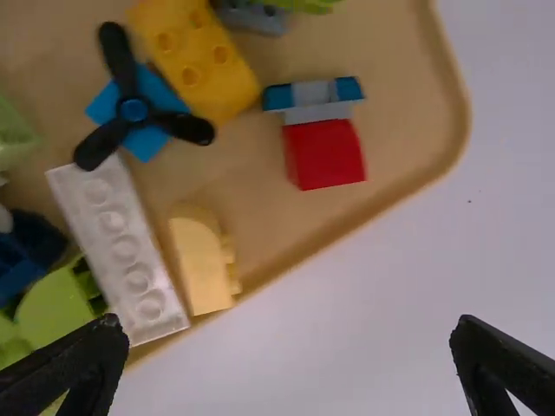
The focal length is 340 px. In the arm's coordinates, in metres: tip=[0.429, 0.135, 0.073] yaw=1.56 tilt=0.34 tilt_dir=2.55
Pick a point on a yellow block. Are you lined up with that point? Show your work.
Yellow block: pixel (187, 43)
Going straight down, the gripper lands at: (252, 243)
Offset right in the image ≈ -0.028 m
Offset up in the image ≈ 0.096 m
Image right, in the arm's axes = (cos(yaw), sin(yaw)) = (cos(1.56), sin(1.56)) = (0.011, 1.000)
Image up, in the arm's axes = (-sin(yaw), cos(yaw)) = (-1.000, 0.011)
Move = offset right × image right + offset up × image up = -0.028 × (0.011, 1.000) + 0.096 × (-1.000, 0.011) = (-0.096, -0.027) m
New position = tip + move = (0.429, 0.135) + (-0.096, -0.027) = (0.333, 0.108) m
Distance to move = √((-0.096)² + (-0.027)²) = 0.100 m
Lined up (within 0.02 m)? 0.100 ≥ 0.02, so no
